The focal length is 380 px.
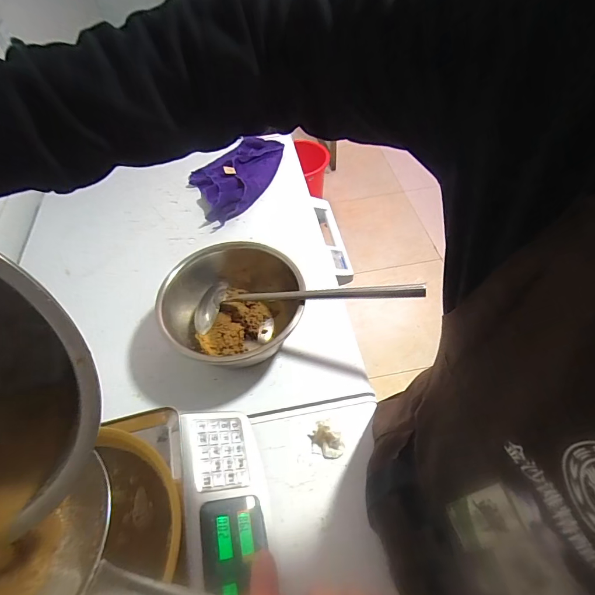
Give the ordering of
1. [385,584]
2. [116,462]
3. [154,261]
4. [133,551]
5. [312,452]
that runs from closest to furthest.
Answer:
[133,551], [116,462], [385,584], [312,452], [154,261]

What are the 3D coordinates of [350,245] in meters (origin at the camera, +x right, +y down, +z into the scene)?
(0.303, -0.293, 2.159)

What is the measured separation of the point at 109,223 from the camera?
103.9 cm

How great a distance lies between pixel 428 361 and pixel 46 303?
1.660 metres

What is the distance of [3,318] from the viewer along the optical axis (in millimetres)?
380

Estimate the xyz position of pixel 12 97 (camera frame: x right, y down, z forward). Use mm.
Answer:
(-173, -122, 231)

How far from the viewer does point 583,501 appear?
0.220 metres

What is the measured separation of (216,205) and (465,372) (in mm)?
885

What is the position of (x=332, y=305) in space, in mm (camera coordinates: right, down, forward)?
(72, 16, 787)

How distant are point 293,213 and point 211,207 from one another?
237mm

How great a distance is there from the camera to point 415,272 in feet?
6.664

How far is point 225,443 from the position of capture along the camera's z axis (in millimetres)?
643

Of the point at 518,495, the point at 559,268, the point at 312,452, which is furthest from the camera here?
the point at 312,452

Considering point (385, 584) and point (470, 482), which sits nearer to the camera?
point (470, 482)

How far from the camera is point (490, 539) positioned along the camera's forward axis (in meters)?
0.298

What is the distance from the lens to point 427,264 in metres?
2.031

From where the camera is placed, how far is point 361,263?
2058mm

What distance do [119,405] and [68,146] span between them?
59.7 cm

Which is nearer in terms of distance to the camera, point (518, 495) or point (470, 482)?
point (518, 495)

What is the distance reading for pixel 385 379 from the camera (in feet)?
5.582

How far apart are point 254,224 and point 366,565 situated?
0.814 meters

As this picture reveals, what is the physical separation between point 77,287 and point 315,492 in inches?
28.76

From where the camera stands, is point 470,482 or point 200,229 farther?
point 200,229
